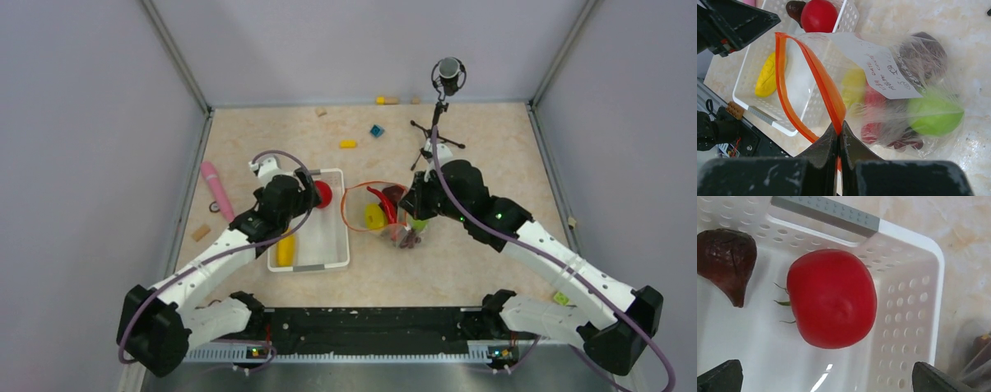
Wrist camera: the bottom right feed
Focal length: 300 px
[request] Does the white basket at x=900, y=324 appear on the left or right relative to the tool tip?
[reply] Right
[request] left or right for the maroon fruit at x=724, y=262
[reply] Left
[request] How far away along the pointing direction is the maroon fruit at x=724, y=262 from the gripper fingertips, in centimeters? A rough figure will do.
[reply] Around 10cm
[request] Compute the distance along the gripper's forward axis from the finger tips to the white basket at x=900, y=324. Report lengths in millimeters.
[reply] Around 98mm
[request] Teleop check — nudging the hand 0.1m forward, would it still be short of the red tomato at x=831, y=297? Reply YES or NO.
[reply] NO
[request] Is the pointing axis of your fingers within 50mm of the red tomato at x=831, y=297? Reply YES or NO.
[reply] YES
